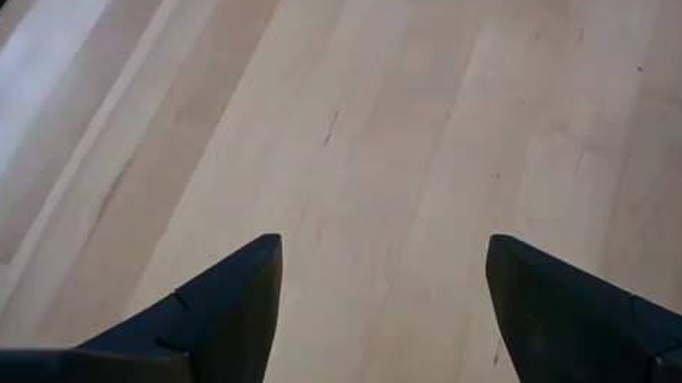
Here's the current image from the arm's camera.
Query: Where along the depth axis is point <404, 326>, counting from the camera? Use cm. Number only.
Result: 25.1
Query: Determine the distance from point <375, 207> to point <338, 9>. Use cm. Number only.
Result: 14.6
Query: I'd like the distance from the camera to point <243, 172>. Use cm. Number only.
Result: 29.9
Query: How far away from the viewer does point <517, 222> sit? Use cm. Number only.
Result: 25.7
